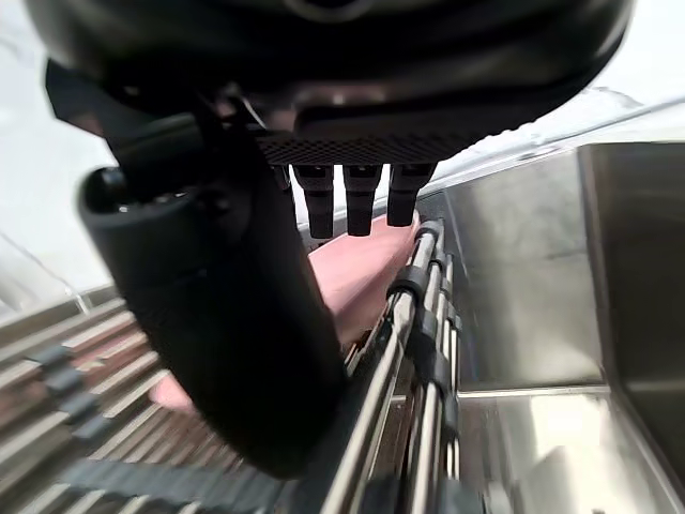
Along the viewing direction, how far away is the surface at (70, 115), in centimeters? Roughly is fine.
5 cm.
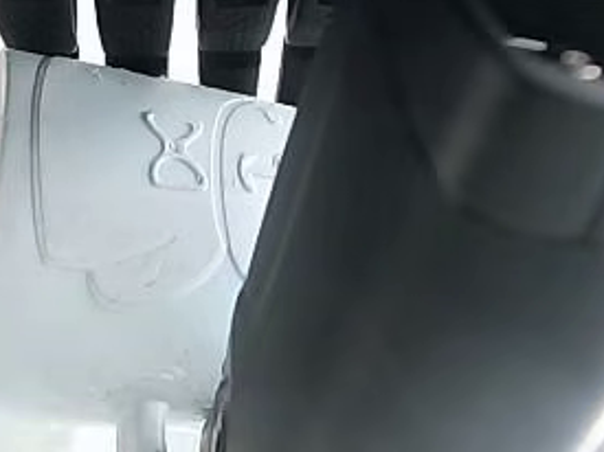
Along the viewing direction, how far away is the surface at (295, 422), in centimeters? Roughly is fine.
7 cm.
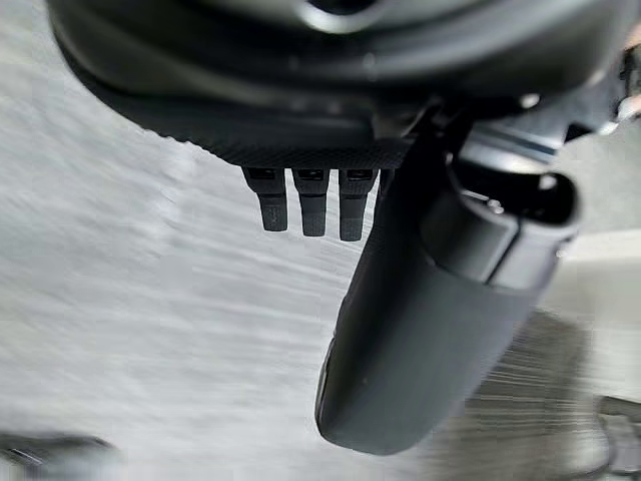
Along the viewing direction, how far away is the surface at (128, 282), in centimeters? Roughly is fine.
52 cm.
